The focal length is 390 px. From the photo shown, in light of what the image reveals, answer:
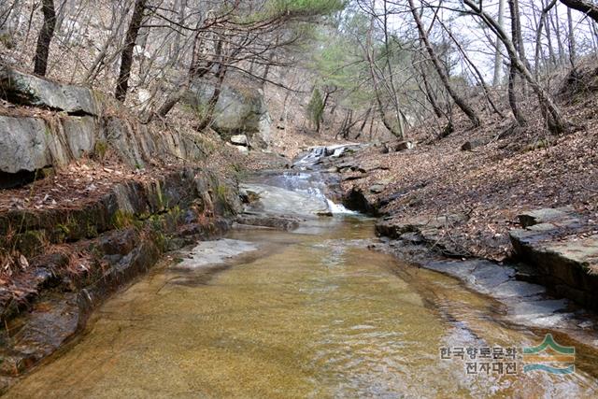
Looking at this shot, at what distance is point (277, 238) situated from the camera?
8227mm

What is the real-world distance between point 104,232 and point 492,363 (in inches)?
171

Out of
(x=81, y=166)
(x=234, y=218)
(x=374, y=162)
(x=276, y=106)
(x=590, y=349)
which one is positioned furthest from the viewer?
(x=276, y=106)

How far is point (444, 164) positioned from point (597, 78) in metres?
5.02

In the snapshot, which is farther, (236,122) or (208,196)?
(236,122)

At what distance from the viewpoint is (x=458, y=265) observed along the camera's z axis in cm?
558

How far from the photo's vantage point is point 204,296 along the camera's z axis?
4.34m

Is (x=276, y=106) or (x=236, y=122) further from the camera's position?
(x=276, y=106)

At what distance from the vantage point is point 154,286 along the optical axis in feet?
15.3

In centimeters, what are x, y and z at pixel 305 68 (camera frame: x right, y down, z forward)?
(40, -860, 2588)

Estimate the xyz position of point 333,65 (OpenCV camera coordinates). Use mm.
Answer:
(2138, -8378, 24672)

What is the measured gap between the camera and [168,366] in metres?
2.82

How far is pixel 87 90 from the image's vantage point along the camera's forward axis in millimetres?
6039

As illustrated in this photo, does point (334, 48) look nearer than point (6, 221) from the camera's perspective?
No

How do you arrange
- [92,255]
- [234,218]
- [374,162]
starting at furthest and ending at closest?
[374,162] → [234,218] → [92,255]

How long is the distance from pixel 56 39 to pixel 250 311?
748 cm

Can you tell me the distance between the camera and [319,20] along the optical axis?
9.72 m

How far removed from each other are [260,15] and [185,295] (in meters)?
6.80

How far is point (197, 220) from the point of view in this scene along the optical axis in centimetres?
786

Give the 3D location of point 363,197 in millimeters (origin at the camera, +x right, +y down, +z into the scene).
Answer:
(2093, -61, 12867)

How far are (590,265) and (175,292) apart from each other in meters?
4.18

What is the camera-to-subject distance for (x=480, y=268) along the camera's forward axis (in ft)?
17.4

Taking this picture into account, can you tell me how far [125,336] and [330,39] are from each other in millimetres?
25836
